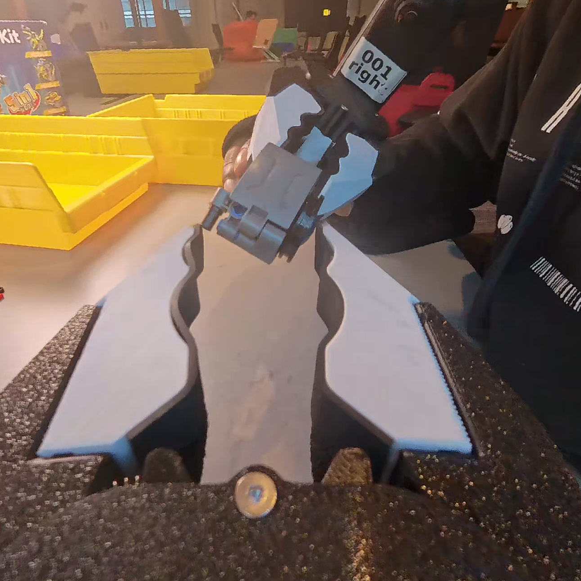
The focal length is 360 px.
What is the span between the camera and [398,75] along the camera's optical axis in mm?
245

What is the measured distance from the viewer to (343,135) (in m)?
0.219

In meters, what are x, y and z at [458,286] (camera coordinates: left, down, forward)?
(-0.153, -0.007, 0.350)

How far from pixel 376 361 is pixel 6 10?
31.46 inches

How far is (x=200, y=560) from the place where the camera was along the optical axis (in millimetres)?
48

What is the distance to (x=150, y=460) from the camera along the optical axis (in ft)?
0.197

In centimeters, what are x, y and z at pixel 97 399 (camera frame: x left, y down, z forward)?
(3.7, 2.0, 6.9)

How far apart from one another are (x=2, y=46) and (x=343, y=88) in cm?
59.9

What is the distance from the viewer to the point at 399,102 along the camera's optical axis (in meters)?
1.019

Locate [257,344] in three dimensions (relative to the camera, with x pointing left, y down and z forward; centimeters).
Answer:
(2.7, 4.0, 28.4)

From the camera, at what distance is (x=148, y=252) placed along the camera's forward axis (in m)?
0.391

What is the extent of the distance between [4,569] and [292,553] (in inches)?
1.40

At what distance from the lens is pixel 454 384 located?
0.077 metres

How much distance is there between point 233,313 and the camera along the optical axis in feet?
1.024

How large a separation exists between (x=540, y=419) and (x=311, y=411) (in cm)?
13.3

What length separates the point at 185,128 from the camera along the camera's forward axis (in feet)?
1.599
